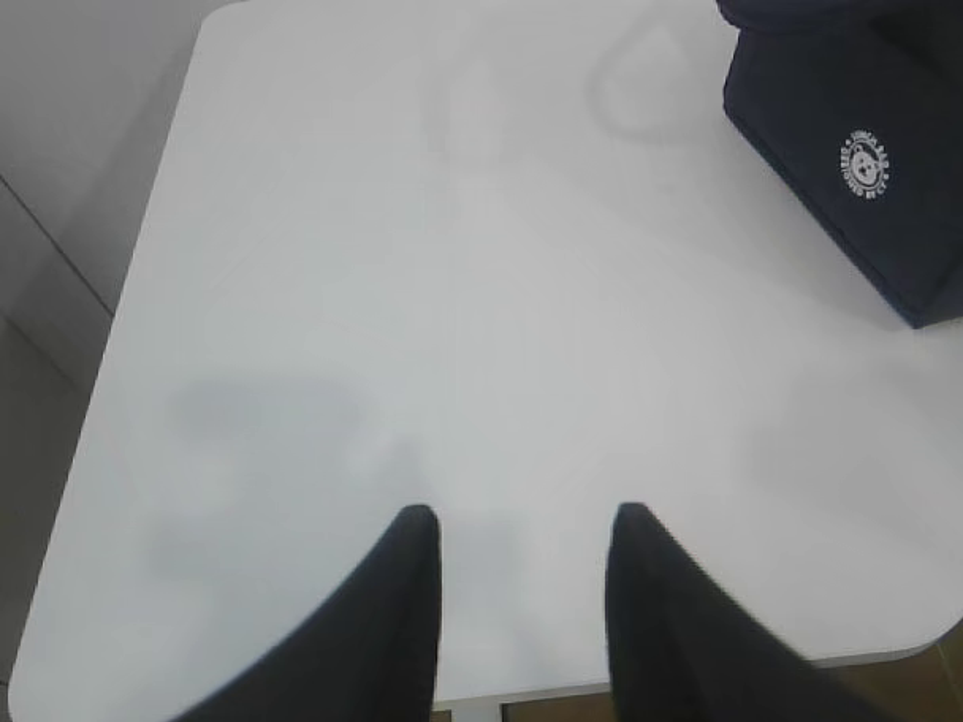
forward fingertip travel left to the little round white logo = 30.8 centimetres
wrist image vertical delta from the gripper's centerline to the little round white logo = up 1.9 centimetres
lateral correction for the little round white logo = right
